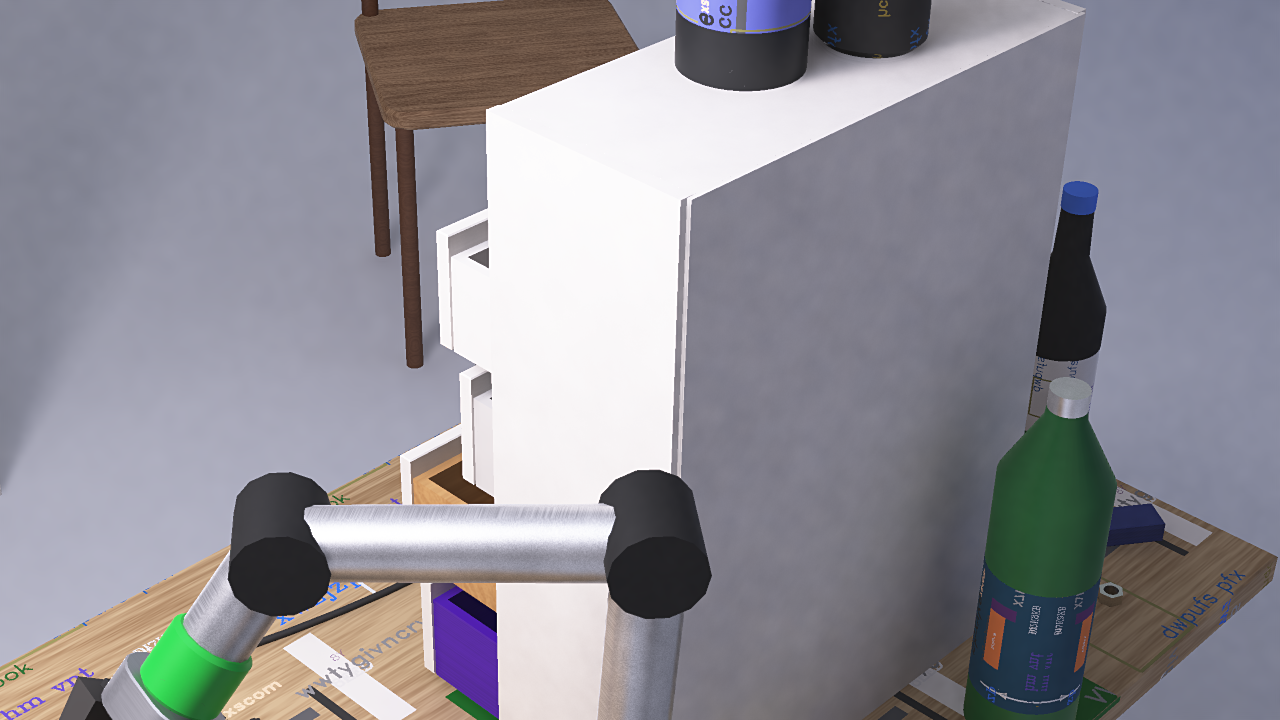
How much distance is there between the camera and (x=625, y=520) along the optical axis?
1106 mm

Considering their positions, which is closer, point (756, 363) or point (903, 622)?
point (756, 363)

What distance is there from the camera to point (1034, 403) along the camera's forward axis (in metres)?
1.824

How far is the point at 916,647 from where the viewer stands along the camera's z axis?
163.8 centimetres

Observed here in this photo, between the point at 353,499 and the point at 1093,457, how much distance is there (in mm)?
704

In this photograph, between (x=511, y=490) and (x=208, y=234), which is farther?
(x=208, y=234)

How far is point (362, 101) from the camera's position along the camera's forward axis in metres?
4.192

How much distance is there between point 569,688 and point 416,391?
184.5cm

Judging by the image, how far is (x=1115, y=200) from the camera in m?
3.888

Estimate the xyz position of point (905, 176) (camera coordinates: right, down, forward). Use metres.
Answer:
(0.176, -0.121, 1.347)

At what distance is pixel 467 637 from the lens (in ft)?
5.179

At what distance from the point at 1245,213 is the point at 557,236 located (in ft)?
9.343

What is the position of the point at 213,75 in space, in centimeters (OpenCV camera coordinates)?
(-89.8, -59.9, 428.5)

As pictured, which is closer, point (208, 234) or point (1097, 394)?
point (1097, 394)

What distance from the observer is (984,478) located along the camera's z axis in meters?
1.608

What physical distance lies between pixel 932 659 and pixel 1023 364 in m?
0.264

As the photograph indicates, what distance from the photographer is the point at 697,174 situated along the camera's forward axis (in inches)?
47.76
